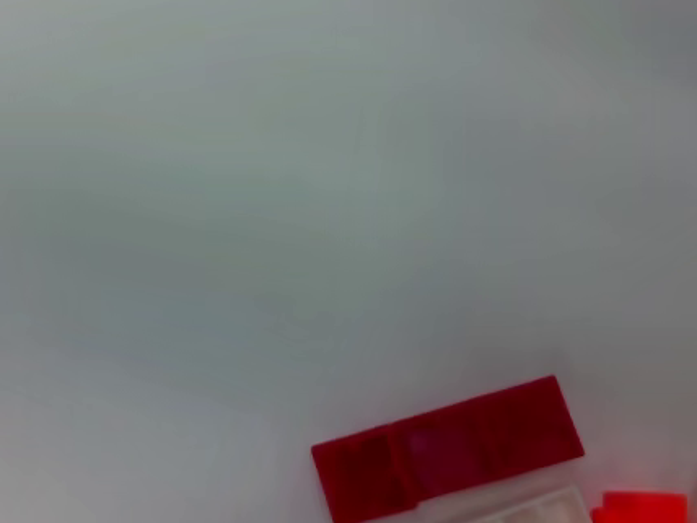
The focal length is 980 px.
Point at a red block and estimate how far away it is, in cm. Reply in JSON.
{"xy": [447, 448], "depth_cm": 18.9}
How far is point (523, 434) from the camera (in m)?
0.19
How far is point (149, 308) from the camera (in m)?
0.20
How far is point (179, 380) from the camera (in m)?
0.20
